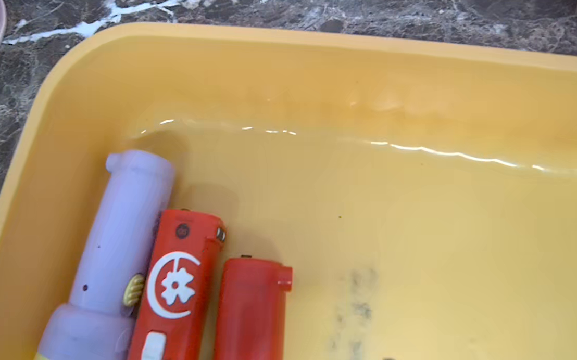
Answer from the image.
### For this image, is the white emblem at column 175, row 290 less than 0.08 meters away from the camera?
No

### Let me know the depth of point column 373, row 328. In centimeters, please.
About 20 centimeters

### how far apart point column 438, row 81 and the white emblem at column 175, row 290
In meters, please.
About 0.17 meters

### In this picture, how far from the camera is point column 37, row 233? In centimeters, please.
About 18 centimeters

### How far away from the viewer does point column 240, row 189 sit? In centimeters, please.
About 23 centimeters

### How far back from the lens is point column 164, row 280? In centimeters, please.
About 18 centimeters

